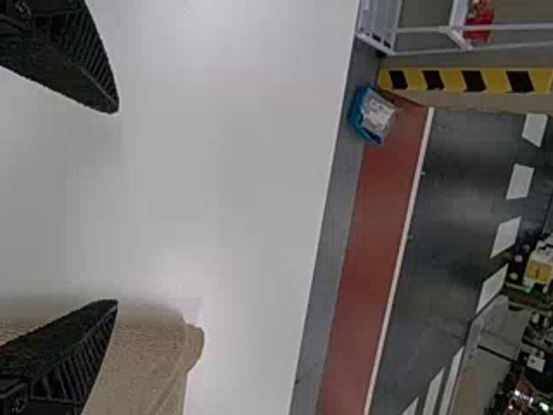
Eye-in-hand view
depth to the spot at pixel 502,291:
7.45 m
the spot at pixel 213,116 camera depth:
0.32 m
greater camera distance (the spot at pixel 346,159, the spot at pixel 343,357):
the spot at pixel 343,357
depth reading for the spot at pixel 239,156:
0.36 m
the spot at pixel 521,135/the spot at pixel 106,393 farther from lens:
the spot at pixel 521,135
